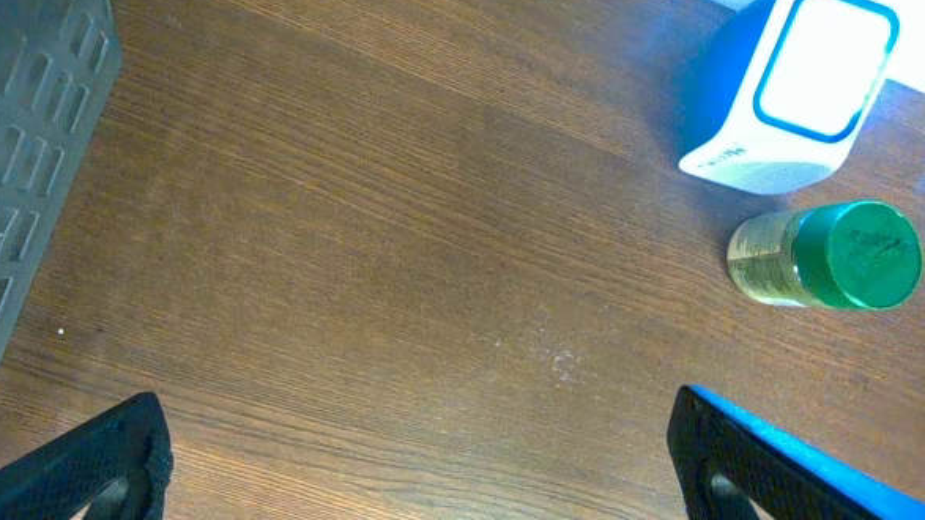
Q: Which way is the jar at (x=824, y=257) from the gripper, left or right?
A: Right.
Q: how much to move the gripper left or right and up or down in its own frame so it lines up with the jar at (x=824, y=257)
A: 237 millimetres right and 70 millimetres down.
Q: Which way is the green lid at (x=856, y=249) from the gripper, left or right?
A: Right.
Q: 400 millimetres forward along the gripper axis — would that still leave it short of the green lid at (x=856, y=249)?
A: Nope.
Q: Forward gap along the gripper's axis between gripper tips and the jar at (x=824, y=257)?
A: 193 millimetres.
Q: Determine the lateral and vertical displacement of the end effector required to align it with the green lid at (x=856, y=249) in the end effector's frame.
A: 257 millimetres right and 67 millimetres down.
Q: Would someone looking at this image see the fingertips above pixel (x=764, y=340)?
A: Nope.
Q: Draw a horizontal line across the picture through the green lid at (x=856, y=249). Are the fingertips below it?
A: Yep.
